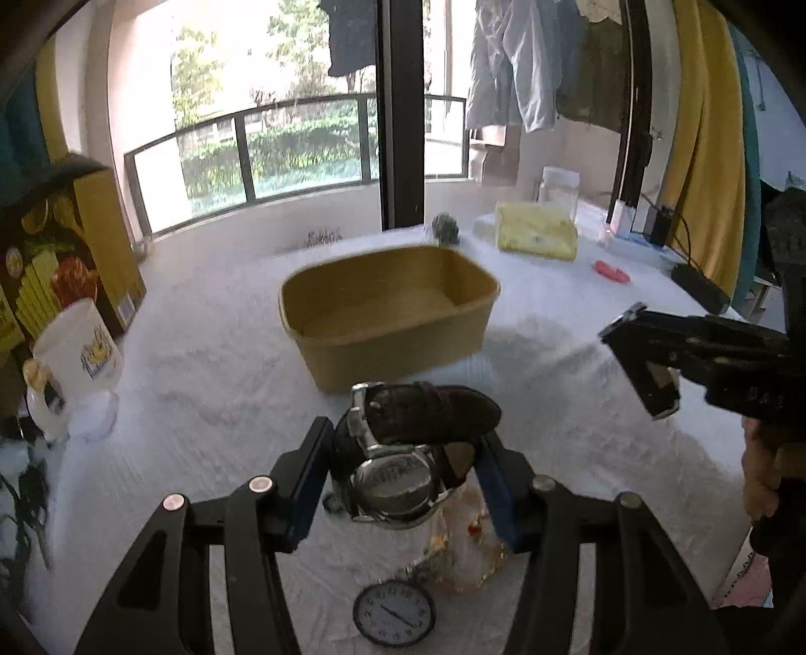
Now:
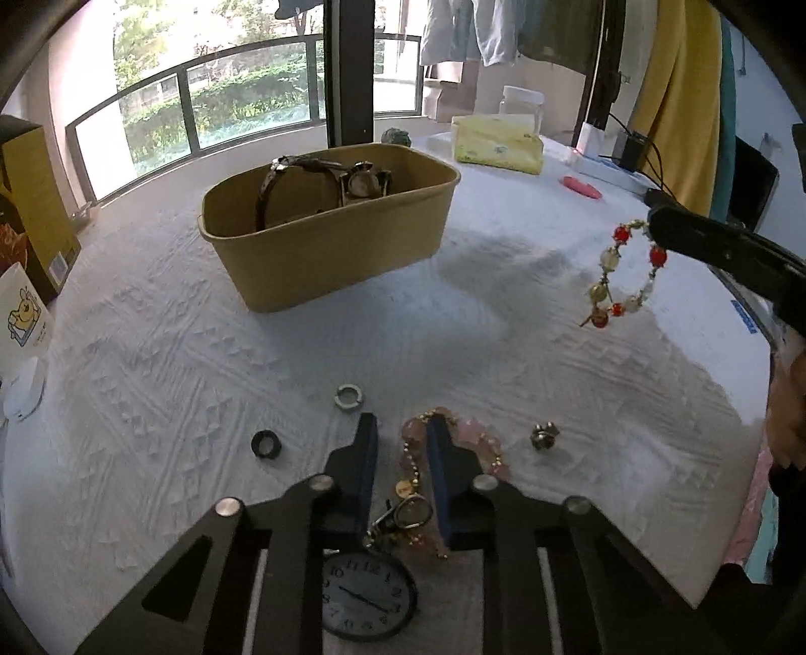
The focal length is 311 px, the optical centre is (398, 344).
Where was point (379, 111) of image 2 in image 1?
[428, 174]
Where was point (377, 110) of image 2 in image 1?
[427, 174]
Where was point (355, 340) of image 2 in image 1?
hidden
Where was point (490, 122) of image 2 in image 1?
[531, 209]
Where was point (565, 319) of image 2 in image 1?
[579, 412]
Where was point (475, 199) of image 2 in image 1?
[514, 294]
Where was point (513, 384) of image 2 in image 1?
hidden
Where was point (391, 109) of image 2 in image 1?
[440, 172]
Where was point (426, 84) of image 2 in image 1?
[472, 147]
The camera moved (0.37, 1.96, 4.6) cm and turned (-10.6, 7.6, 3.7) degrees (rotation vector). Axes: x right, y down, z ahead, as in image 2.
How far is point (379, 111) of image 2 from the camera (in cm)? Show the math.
Match in image 1: (428, 174)
Lens distortion: too large to triangulate
Depth by eye ≈ 168.2 cm
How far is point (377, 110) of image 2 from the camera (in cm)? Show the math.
Match in image 1: (427, 174)
Lens distortion: too large to triangulate
Depth by eye ≈ 167.4 cm
